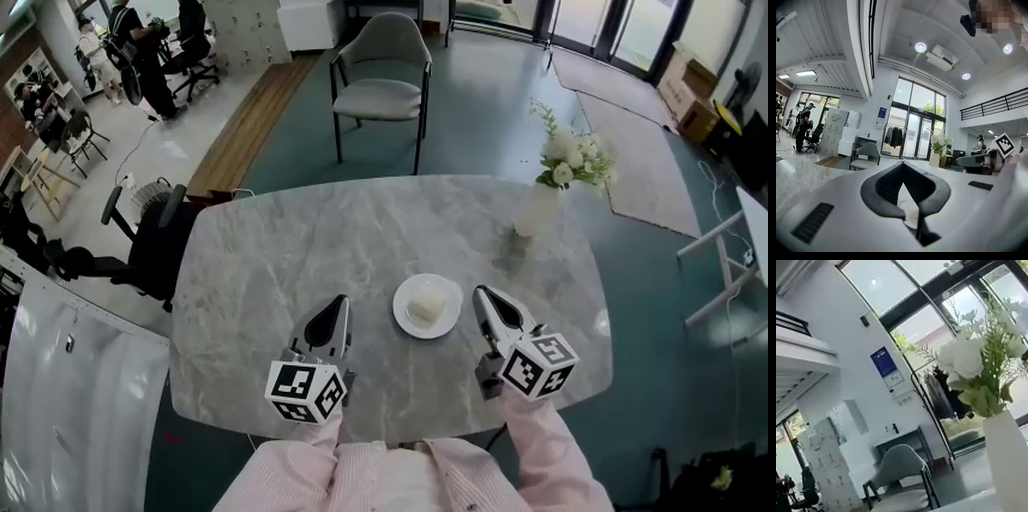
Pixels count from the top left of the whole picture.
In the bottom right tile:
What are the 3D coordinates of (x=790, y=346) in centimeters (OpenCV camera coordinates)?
(-146.7, -63.8, 226.6)

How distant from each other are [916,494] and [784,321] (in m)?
3.444

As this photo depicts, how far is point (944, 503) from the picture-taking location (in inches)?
74.93

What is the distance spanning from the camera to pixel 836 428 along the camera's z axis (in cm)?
299.3

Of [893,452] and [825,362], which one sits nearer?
[893,452]

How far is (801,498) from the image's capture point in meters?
3.118

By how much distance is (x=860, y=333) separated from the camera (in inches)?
131.68

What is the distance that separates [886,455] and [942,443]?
1.599 metres

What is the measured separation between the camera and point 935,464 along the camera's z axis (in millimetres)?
2907

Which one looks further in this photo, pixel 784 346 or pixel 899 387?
pixel 899 387

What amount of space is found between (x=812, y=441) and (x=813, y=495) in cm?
118.5

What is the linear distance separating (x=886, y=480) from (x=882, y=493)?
148.9 centimetres

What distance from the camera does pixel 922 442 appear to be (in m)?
2.869

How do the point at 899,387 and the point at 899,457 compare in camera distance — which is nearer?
the point at 899,457

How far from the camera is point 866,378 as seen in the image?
10.682 feet

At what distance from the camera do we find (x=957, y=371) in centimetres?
29.1

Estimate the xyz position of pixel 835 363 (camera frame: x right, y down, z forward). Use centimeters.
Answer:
(-118.0, -45.8, 328.9)
